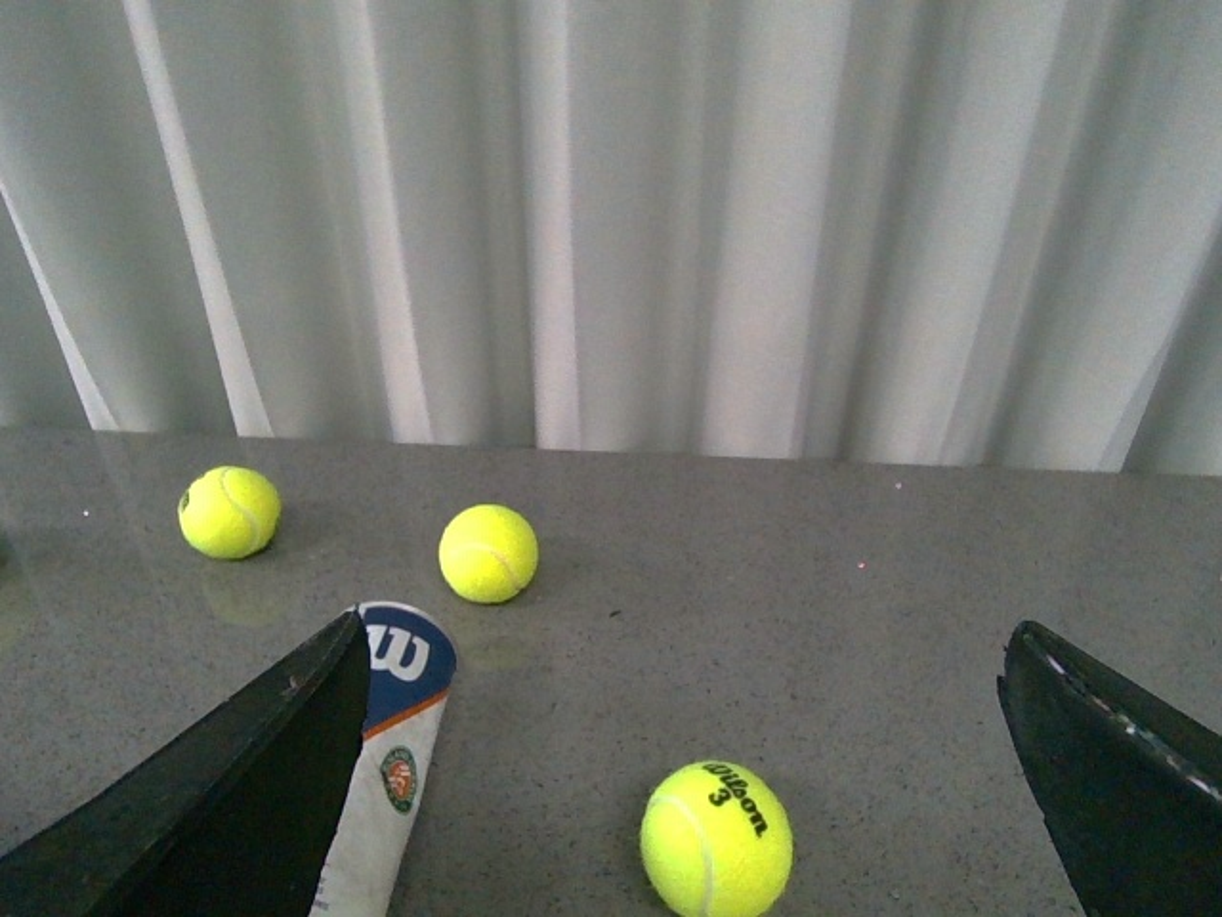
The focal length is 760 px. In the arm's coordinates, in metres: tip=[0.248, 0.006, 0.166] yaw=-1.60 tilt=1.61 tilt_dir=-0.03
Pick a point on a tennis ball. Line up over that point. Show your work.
Tennis ball: at (716, 837)
Spot straight below the gripper: below the image
Error right in the image ≈ 0.031 m
Error up in the image ≈ 0.128 m
Image right, in the arm's axes = (cos(yaw), sin(yaw)) = (cos(-1.60), sin(-1.60)) = (-0.029, -1.000)
Image up, in the arm's axes = (-sin(yaw), cos(yaw)) = (1.000, -0.029)
Move = error right × image right + error up × image up = 0.031 × (-0.029, -1.000) + 0.128 × (1.000, -0.029) = (0.127, -0.035) m
Target = tip + move = (0.248, 0.006) + (0.127, -0.035) = (0.375, -0.029) m
Length of the move = √(0.127² + (-0.035)²) = 0.132 m
Already lined up (within 0.02 m)? 0.132 ≥ 0.02, so no
